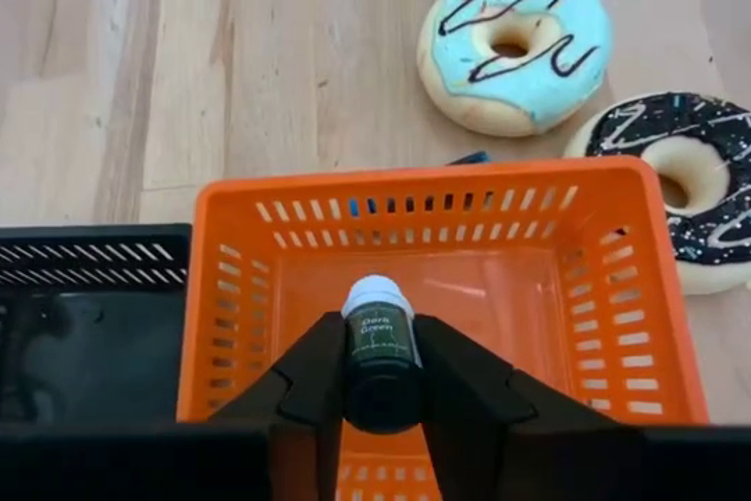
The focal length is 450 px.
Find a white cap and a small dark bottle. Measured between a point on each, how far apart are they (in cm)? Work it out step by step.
White cap: at (380, 295), depth ≈ 10.5 cm
Small dark bottle: at (381, 347), depth ≈ 8.5 cm
Difference across the image ≈ 0.8 cm
Depth difference = 10.5 - 8.5 = 2.0 cm
Straight-line distance = √(difference across the image² + depth difference²) = √(0.8² + 2.0²) = 2.2 cm
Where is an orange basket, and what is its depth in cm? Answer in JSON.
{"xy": [580, 291], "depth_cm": 17.4}
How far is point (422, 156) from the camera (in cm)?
21.4
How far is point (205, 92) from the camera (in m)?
0.244
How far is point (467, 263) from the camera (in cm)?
19.4
